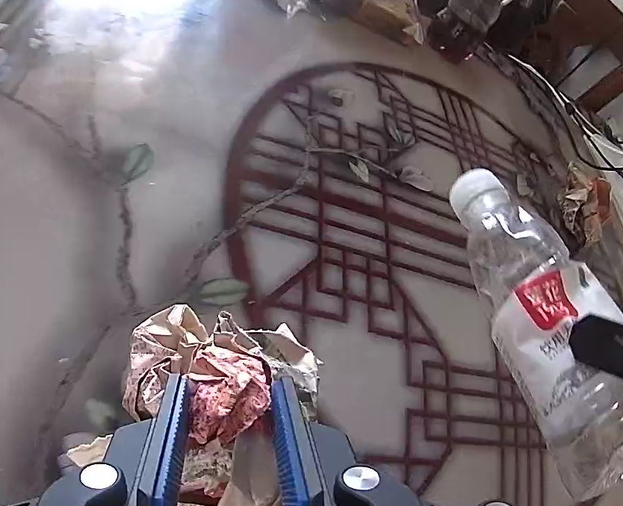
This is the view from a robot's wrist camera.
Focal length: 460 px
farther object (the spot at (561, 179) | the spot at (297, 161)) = spot at (561, 179)
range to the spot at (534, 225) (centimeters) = 20.4
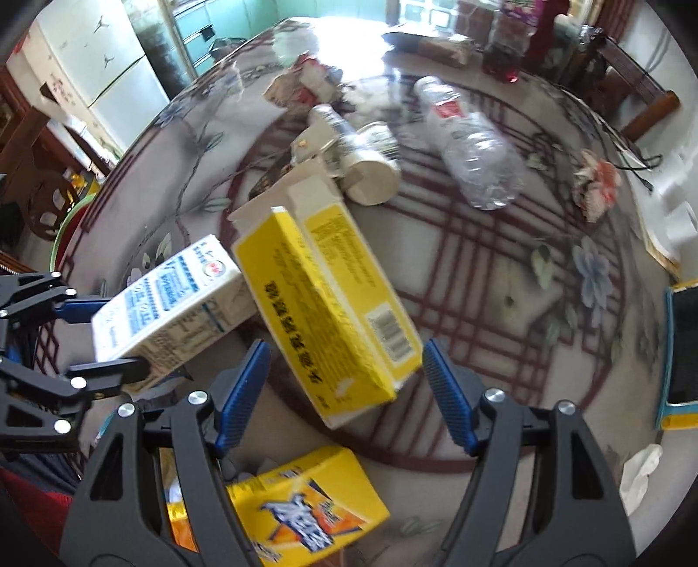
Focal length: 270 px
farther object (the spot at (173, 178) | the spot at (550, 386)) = spot at (173, 178)
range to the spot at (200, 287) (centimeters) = 13.7
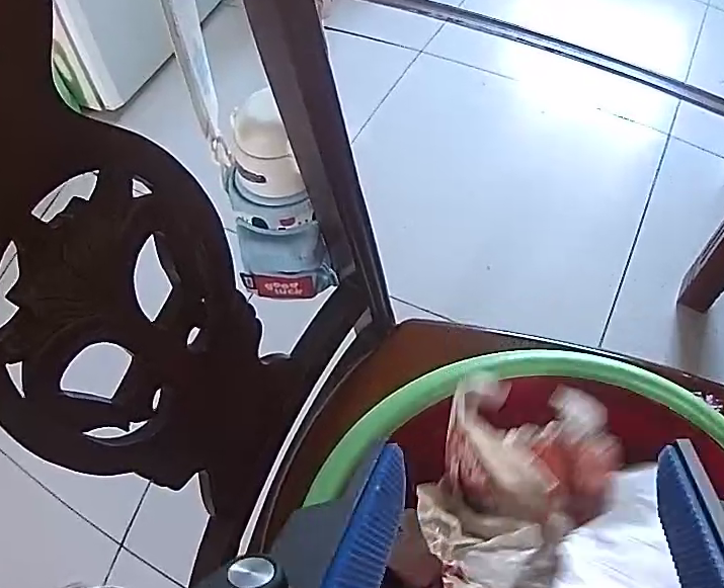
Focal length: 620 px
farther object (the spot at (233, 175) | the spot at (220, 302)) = spot at (233, 175)
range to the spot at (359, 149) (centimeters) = 123.4
